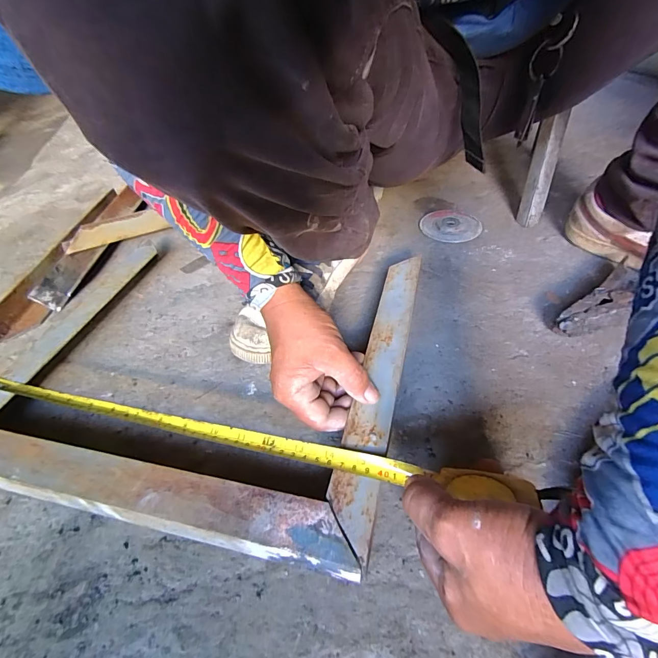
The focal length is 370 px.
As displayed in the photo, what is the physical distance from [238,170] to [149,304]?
414 millimetres

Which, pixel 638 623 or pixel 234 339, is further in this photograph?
pixel 234 339

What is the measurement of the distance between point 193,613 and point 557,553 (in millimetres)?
239

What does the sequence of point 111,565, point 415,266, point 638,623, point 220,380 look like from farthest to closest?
1. point 415,266
2. point 220,380
3. point 111,565
4. point 638,623

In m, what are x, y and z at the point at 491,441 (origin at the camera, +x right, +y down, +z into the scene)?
(0.146, 0.101, 0.334)

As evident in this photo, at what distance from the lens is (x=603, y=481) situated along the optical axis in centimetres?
15.7

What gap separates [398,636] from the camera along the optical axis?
0.243 meters

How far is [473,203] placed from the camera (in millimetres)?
651

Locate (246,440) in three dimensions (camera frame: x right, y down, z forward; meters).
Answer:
(-0.069, 0.093, 0.311)

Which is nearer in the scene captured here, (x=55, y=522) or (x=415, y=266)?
(x=55, y=522)

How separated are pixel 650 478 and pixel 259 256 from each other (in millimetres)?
282

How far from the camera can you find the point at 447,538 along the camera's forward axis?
18.9 centimetres

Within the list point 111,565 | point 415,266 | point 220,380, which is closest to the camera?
point 111,565

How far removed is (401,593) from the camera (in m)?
0.258

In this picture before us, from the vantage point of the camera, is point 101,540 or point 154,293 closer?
point 101,540

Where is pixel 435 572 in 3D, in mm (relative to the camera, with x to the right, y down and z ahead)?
(64, 146, 224)

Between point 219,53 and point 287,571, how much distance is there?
1.006 feet

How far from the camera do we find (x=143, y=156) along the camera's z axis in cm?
14.7

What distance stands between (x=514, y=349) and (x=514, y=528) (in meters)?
0.269

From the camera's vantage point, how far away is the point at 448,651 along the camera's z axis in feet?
0.772

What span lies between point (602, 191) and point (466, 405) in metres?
0.342

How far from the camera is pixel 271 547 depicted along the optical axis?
0.832 feet

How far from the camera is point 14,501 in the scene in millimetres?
329
